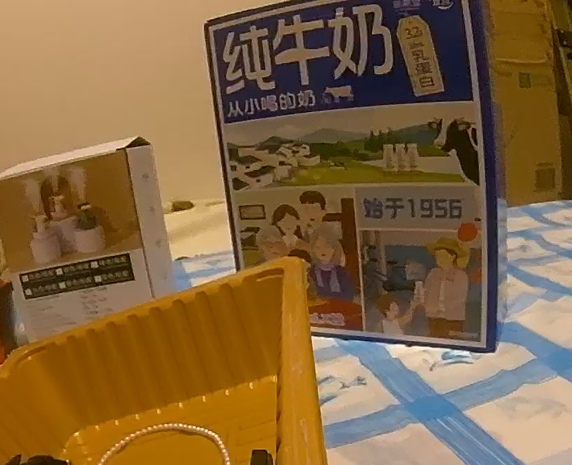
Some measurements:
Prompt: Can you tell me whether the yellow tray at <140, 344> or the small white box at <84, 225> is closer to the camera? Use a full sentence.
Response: Of the yellow tray at <140, 344> and the small white box at <84, 225>, the lower depth value goes to the yellow tray.

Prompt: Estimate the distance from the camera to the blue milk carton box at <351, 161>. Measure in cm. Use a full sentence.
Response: The blue milk carton box at <351, 161> appears at a camera distance of 39.6cm.

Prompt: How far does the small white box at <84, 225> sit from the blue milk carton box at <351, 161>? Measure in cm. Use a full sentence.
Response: The distance of the blue milk carton box at <351, 161> from the small white box at <84, 225> is about 22.8cm.

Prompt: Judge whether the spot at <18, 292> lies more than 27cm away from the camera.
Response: yes

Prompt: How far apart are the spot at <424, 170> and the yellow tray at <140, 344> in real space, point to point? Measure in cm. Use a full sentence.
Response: The segment joining the spot at <424, 170> and the yellow tray at <140, 344> has a length of 22.8cm.

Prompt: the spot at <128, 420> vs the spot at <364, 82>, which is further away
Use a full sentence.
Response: In this photo, of the spot at <128, 420> and the spot at <364, 82>, the more distant one is the spot at <364, 82>.

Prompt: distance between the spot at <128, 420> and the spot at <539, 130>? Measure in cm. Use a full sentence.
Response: As the crow flies, the spot at <128, 420> to the spot at <539, 130> is 88.1cm.

